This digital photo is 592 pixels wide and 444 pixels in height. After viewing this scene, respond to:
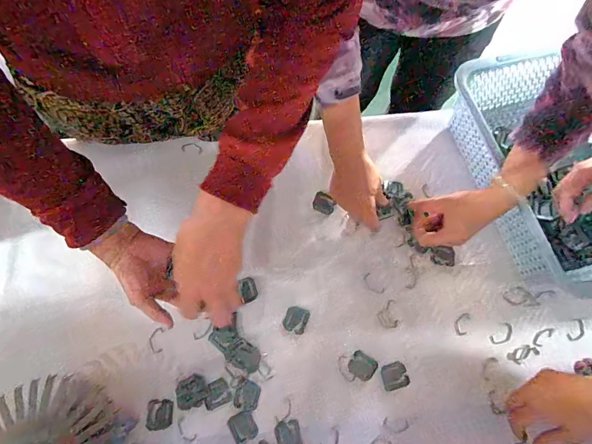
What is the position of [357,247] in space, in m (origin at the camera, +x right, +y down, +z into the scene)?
(0.102, 0.043, 0.585)

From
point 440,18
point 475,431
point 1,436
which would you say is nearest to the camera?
point 1,436

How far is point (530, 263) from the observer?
0.532 meters

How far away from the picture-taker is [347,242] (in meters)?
0.589

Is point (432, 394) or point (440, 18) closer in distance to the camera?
point (432, 394)

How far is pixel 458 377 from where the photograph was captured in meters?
0.526

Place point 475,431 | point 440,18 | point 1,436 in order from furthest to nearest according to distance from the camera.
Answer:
point 440,18 > point 475,431 > point 1,436

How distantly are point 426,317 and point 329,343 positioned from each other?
0.513 ft

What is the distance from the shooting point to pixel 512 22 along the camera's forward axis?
71.0cm

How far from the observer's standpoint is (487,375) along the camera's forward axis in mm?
527

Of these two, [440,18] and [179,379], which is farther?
[440,18]

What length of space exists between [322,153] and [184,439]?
48.0 centimetres

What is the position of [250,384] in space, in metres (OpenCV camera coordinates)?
(-0.066, 0.239, 0.521)

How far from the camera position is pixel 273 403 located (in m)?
0.516

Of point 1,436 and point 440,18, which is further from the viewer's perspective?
point 440,18

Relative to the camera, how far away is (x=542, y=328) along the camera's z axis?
55.1 centimetres

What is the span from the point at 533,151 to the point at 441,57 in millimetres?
455

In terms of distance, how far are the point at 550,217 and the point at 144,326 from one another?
0.685 meters

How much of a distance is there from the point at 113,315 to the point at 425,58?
32.91 inches

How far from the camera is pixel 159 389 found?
51.4cm

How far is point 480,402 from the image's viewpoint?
516 millimetres

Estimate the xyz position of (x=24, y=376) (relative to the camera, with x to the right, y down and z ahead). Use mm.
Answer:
(-373, 212, 486)
